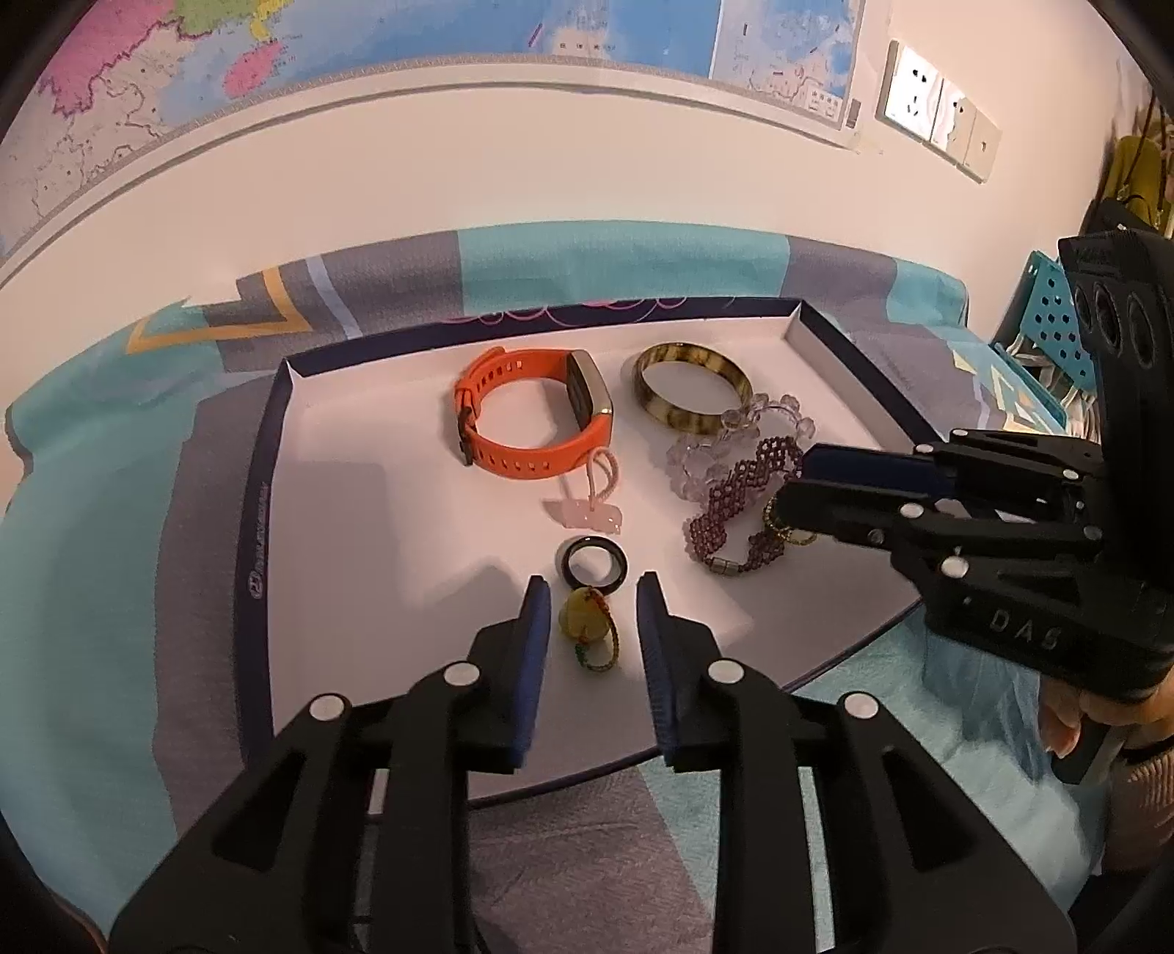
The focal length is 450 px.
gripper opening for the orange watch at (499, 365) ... 6.0 centimetres
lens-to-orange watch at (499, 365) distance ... 19.7 centimetres
